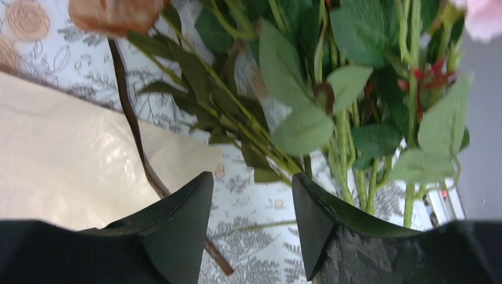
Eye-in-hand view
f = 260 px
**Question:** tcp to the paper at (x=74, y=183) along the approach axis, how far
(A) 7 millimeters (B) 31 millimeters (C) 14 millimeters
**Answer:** (B)

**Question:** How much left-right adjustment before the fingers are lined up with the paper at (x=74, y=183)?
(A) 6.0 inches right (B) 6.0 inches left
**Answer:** (B)

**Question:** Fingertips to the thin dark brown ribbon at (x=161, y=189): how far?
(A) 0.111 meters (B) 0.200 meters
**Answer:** (A)

